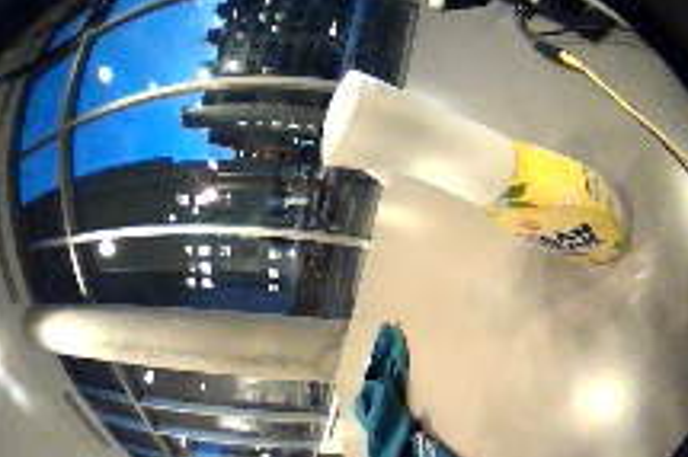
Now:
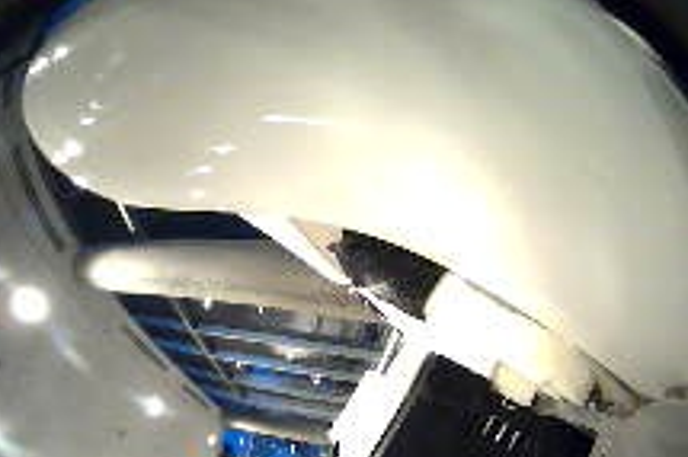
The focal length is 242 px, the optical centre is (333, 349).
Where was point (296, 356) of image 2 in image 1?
[242, 428]
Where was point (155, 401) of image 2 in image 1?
out of view
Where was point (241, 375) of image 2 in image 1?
[187, 454]
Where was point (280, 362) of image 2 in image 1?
[226, 437]
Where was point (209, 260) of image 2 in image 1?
[159, 326]
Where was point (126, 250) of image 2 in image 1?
[76, 311]
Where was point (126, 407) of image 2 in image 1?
out of view
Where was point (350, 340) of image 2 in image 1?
[295, 405]
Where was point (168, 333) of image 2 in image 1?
[111, 407]
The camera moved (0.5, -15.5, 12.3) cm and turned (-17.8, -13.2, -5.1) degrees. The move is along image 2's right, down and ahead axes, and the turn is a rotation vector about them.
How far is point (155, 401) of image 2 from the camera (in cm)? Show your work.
Match in image 1: out of view, so can't triangulate
Depth by eye: about 378.9 cm
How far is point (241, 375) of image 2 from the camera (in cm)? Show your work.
Match in image 1: (187, 454)
Lens distortion: too large to triangulate
Depth by eye: about 501.1 cm
